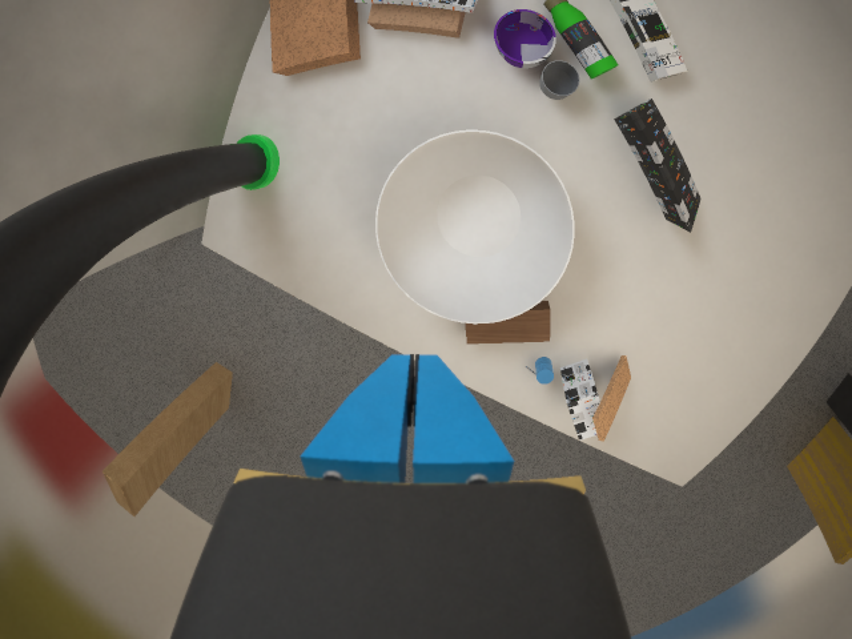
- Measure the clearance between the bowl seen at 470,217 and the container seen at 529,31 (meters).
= 0.105
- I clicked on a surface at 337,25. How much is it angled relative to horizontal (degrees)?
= 0
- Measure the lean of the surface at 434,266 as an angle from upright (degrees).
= 38
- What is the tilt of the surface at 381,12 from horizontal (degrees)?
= 0
